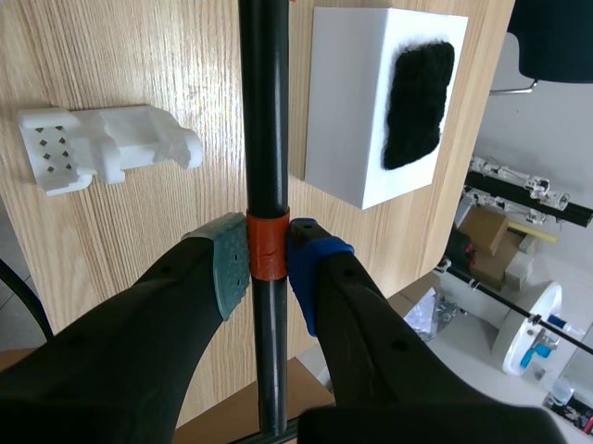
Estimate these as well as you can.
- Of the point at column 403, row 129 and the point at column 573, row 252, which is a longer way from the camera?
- the point at column 573, row 252
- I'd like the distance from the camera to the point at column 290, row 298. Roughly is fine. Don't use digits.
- forty-four centimetres
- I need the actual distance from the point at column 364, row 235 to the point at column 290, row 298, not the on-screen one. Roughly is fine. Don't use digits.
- thirteen centimetres
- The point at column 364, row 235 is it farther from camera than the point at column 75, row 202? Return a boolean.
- true
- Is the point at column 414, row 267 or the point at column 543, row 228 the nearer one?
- the point at column 414, row 267
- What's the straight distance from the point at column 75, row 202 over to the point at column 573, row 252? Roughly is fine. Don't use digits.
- two hundred fifty-six centimetres
